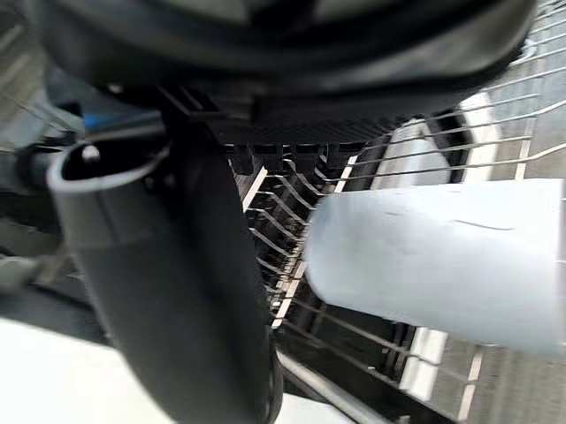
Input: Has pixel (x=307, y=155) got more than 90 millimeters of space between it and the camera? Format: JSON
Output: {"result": true}
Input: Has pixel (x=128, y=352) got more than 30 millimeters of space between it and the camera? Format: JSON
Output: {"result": true}
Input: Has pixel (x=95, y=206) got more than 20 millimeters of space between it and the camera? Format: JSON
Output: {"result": true}
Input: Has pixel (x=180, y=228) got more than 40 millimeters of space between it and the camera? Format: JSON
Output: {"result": true}
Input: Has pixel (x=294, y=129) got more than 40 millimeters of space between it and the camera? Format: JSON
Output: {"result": true}
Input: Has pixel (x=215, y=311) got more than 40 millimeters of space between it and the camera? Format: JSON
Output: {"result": true}
